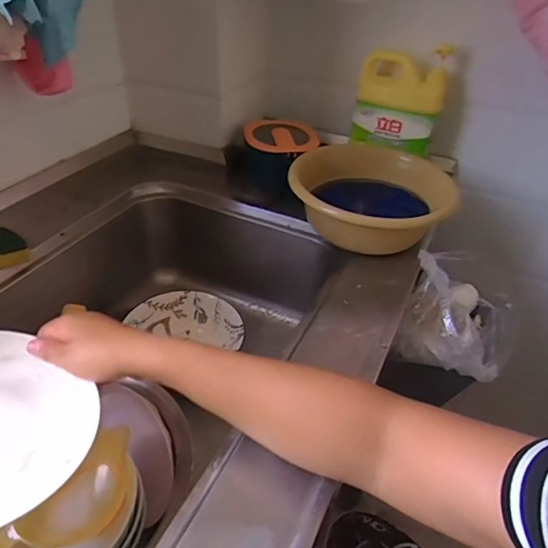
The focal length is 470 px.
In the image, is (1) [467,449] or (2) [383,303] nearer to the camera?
(1) [467,449]

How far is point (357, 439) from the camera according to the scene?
14.27 inches

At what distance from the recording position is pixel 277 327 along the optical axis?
2.675 ft

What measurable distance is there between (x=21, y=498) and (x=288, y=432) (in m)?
0.211

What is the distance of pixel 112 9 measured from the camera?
2.551 ft

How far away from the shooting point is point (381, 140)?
2.578 feet

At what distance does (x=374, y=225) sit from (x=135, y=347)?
0.350 meters

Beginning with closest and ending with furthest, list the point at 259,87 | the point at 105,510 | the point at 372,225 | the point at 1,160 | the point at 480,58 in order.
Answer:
the point at 105,510, the point at 372,225, the point at 1,160, the point at 480,58, the point at 259,87

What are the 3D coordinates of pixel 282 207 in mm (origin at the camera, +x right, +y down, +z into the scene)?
(14, -112, 791)

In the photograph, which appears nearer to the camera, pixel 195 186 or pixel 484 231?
pixel 195 186

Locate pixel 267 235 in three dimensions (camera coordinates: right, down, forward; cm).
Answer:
(-1.0, -6.5, 78.4)

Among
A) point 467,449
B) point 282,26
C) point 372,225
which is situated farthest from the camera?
point 282,26

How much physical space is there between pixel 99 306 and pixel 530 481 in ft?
2.602

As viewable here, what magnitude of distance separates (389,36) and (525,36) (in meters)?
0.448

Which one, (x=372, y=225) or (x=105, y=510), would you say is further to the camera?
(x=372, y=225)

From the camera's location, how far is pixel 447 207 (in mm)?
703

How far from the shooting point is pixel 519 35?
26.14 inches

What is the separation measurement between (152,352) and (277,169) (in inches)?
18.23

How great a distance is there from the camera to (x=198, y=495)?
16.12 inches

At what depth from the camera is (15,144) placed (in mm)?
716

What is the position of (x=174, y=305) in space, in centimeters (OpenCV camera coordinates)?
(-17.5, 5.5, 81.8)

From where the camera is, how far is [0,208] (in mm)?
654

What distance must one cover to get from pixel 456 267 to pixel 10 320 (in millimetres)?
635
